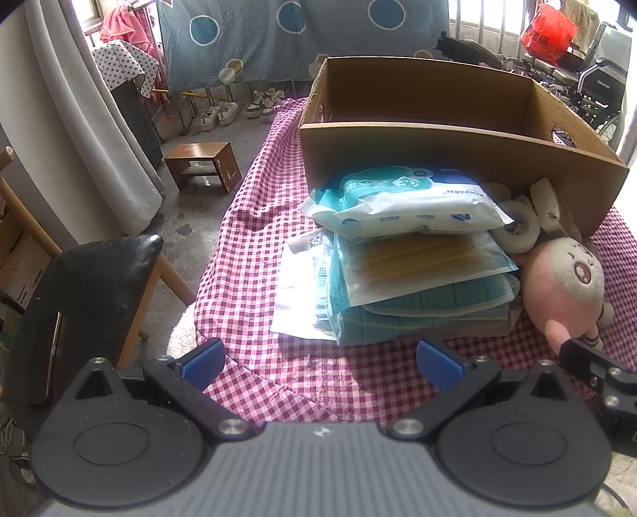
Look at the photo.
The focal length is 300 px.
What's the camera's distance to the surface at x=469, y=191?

18.5 centimeters.

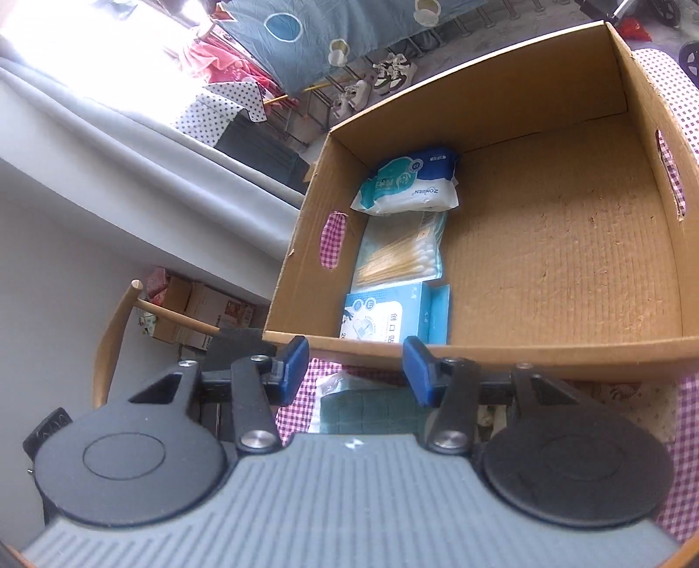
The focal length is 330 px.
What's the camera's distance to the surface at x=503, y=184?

33.8 centimeters.

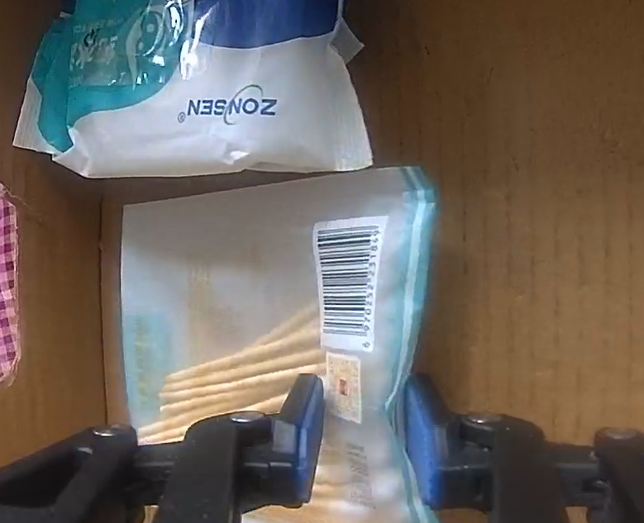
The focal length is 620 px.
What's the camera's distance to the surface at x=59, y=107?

19.3 centimeters.

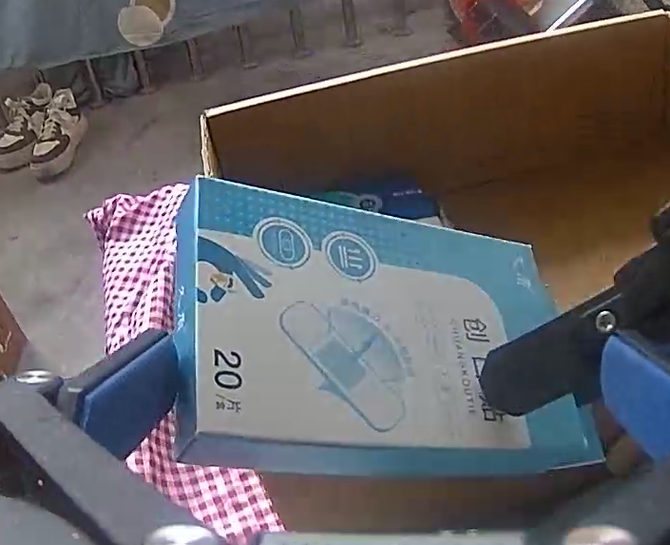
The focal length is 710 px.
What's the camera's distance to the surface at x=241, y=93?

180.4 centimeters.

